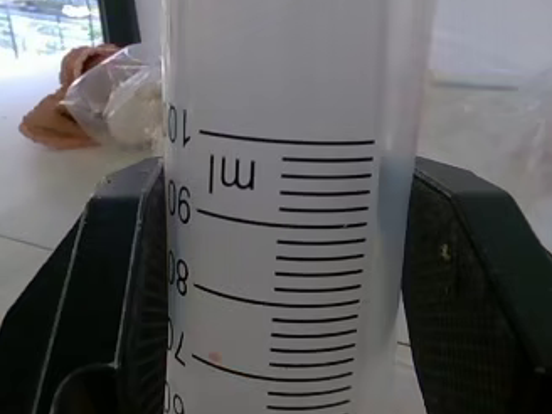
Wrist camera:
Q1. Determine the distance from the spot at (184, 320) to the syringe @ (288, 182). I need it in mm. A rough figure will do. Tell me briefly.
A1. Somewhere around 24 mm.

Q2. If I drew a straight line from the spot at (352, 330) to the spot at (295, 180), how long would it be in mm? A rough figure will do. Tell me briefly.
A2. Close to 21 mm.

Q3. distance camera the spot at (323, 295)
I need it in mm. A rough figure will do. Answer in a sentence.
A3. I'd say 83 mm.

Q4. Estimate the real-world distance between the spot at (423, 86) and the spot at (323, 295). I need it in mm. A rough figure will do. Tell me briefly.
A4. Roughly 29 mm in a straight line.

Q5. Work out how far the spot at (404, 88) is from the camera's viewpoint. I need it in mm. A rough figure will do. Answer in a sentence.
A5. That's 81 mm.

